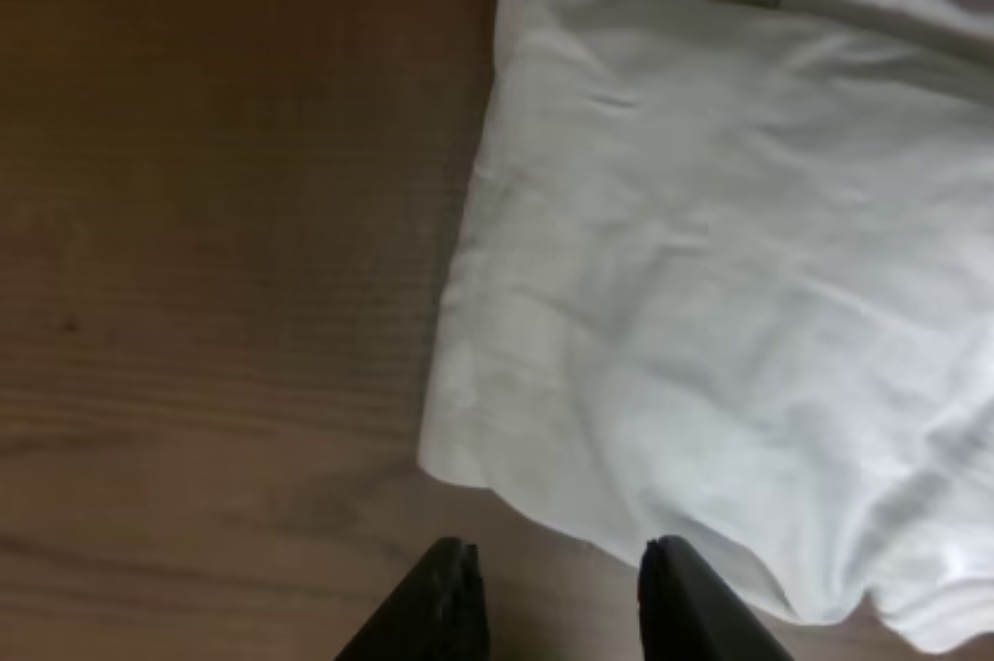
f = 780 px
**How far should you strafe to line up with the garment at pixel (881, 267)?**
right by 7.5 centimeters

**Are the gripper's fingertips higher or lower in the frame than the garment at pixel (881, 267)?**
lower

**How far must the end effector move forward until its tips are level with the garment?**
9.5 centimeters

